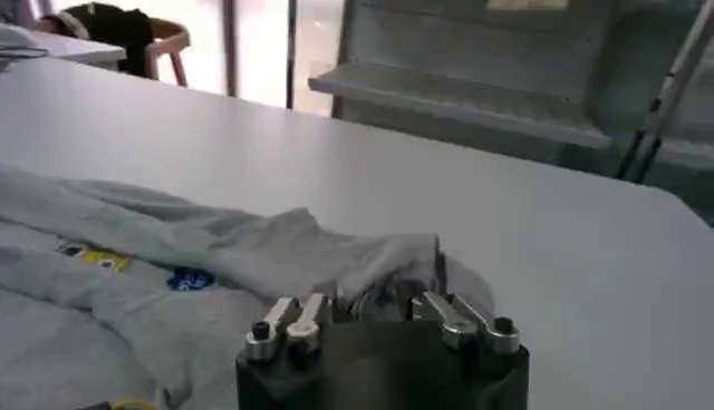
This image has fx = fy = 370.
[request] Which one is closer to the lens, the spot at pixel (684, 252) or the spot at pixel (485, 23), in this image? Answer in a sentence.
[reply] The spot at pixel (684, 252) is closest.
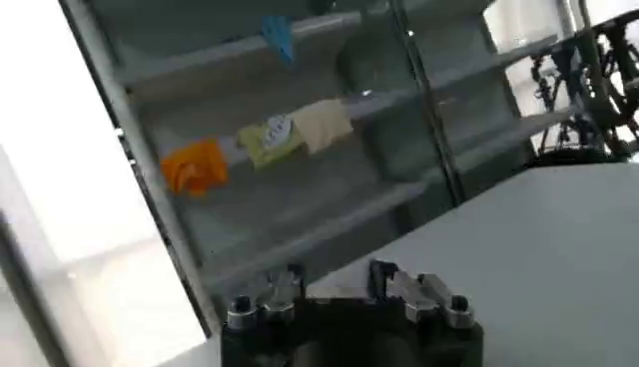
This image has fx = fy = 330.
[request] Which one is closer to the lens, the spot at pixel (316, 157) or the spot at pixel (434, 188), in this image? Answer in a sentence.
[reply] The spot at pixel (434, 188) is closest.
